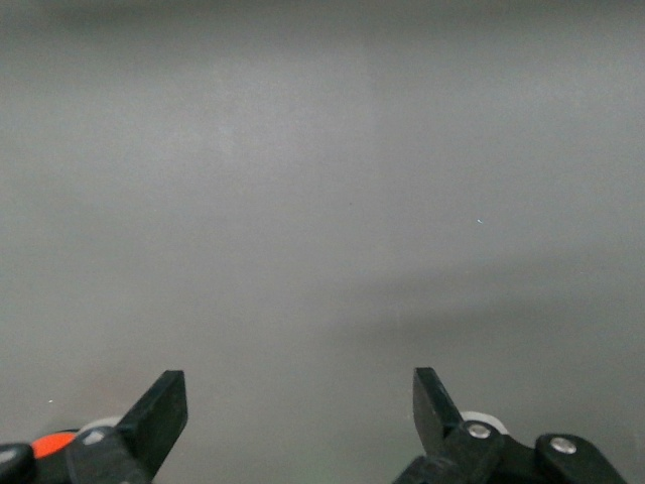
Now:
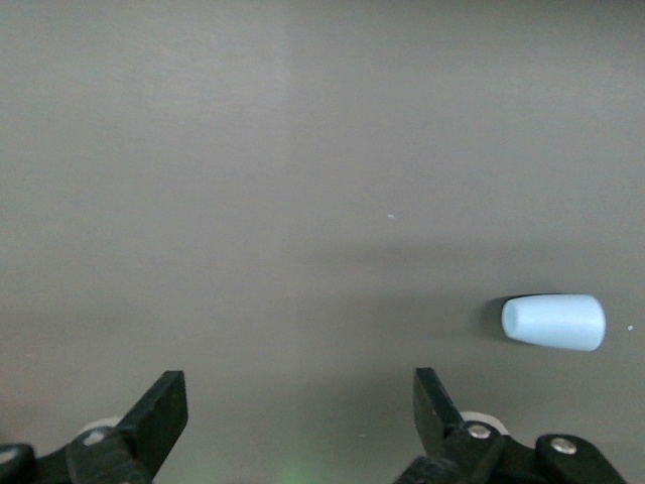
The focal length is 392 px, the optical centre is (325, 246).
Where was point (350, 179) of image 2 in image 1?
[437, 194]
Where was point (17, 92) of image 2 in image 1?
[148, 160]
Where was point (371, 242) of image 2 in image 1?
[463, 248]
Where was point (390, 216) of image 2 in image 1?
[478, 222]
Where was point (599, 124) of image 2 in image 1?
out of view
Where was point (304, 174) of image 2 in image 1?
[396, 195]
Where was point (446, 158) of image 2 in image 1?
[523, 162]
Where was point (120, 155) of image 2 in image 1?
[234, 200]
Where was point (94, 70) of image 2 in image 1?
[209, 131]
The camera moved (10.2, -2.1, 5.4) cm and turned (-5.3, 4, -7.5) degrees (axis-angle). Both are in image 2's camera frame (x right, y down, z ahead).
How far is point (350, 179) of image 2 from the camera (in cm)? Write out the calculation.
In image 1: (437, 194)
Lens distortion: small
Corrected for the turn = (437, 194) rotated by (5.3, -4, 7.5) degrees = (418, 171)
Parallax in x = 418 - 350 = 68 px
Pixels from centre = 418 - 325 = 93 px
Depth = (focal length * move right - pixels from centre * move ahead) / parallax = (392 * 10.2 - 93 * 5.4) / 68 = (3998.4 - 502.2) / 68 = 3496.2 / 68 = 51.4 cm
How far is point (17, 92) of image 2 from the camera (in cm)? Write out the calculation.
In image 1: (148, 160)
Lens distortion: small
Corrected for the turn = (148, 160) rotated by (5.3, -4, 7.5) degrees = (125, 91)
Parallax in x = 125 - 17 = 108 px
Pixels from centre = 125 - 325 = -200 px
Depth = (focal length * move right - pixels from centre * move ahead) / parallax = (392 * 10.2 - (-200) * 5.4) / 108 = (3998.4 - (-1080)) / 108 = 5078.4 / 108 = 47.0 cm
